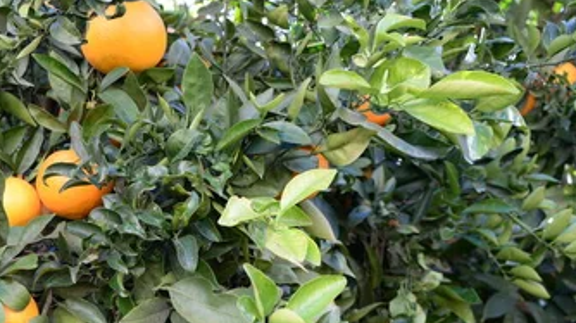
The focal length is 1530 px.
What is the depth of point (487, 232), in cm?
193.1
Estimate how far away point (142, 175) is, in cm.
136.4
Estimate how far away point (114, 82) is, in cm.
149.3
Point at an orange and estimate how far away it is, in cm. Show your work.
Pixel: (126, 38)
Edge pixels: (83, 50), (164, 28)
Size in the image = sqrt((164 - 83)^2 + (50 - 28)^2) = 84 px
True size: about 8.1 cm
Depth = focal length * true size / size in the image = 1530 * 8.1 / 84 = 147.5 cm
